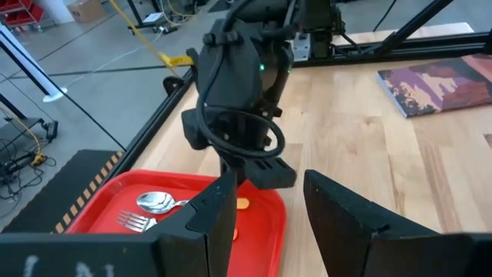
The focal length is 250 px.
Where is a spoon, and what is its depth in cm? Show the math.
Position in the image: (156, 202)
Edge pixels: (162, 191), (162, 213)
Span in the image = 213 - 191 = 22 px
Actual span ≈ 3.8 cm
Depth = focal length × actual span / span in the image = 250 × 3.8 / 22 = 43.2 cm
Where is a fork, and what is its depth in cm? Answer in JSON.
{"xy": [139, 223], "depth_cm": 42.8}
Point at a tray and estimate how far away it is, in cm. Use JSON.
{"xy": [260, 220], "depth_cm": 38.3}
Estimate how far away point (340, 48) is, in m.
0.67
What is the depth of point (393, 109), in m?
0.49
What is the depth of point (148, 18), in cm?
491.4
